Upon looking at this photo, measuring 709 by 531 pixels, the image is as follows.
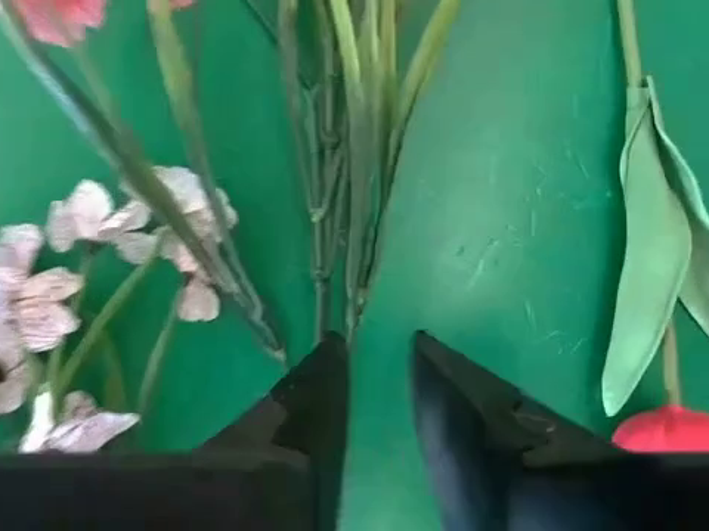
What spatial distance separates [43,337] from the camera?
0.125m

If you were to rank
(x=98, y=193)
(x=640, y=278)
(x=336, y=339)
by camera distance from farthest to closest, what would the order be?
(x=640, y=278), (x=98, y=193), (x=336, y=339)

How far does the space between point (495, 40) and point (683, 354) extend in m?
0.127

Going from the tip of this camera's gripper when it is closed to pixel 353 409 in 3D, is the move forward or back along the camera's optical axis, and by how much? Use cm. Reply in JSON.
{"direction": "forward", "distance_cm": 5.2}

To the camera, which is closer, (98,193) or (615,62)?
(98,193)

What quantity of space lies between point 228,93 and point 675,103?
15.3 centimetres

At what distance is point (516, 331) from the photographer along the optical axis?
0.541 ft

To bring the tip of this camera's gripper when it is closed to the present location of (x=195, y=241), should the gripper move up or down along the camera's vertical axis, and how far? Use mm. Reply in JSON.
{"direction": "up", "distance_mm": 27}

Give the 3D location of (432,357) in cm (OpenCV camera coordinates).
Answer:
(1.5, 1.7, 9.0)

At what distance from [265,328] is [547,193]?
106 millimetres

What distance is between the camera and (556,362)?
166mm

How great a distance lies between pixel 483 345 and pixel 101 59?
16.1 cm

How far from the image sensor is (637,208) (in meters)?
0.160

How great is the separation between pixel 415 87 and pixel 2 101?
5.41 inches

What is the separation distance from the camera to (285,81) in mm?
159

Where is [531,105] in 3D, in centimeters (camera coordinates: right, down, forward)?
(6.0, -5.5, 16.5)

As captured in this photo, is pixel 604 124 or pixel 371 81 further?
pixel 604 124

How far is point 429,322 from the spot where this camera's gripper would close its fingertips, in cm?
5.7

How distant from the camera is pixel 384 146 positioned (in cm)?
14.5

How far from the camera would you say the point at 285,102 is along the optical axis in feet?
0.524

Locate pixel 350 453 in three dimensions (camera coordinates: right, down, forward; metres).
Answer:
(-0.001, 0.064, 0.162)

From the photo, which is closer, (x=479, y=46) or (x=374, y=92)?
(x=374, y=92)

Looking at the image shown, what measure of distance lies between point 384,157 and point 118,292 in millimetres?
93

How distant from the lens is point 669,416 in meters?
0.150

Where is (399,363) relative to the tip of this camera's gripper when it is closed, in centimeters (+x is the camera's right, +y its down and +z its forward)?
(0.9, 1.3, 5.3)

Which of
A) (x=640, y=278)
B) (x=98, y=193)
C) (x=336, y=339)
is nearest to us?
(x=336, y=339)

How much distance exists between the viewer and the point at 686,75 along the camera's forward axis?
0.168 metres
